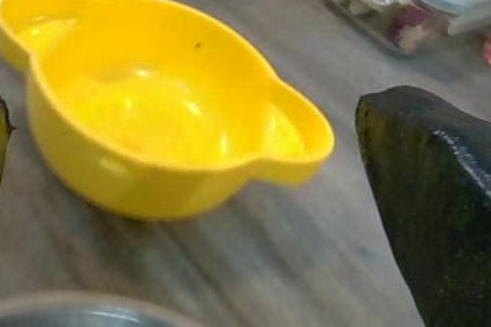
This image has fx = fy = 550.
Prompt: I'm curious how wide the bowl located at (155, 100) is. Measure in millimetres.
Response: Just about 117 millimeters.

